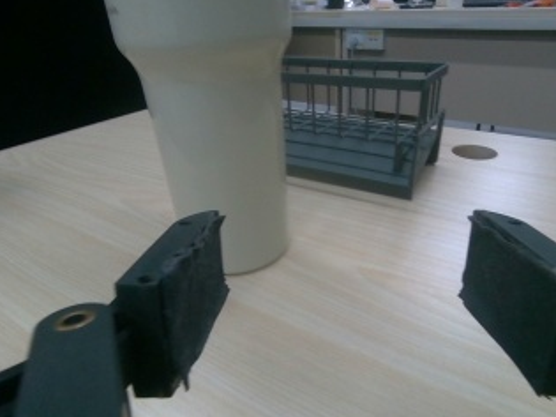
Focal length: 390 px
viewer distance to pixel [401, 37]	1.570 metres
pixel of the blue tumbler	Not visible
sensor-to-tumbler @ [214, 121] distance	0.217 metres
